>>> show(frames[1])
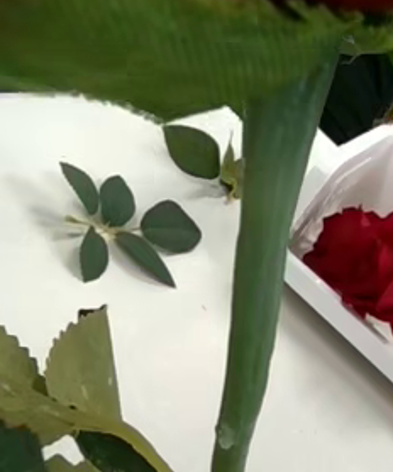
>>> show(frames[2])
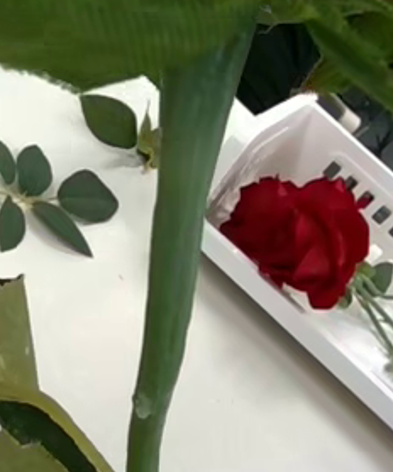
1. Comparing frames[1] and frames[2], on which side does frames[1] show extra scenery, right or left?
Left
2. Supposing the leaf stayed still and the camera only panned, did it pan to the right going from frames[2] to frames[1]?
No
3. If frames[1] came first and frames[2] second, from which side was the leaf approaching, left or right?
Right
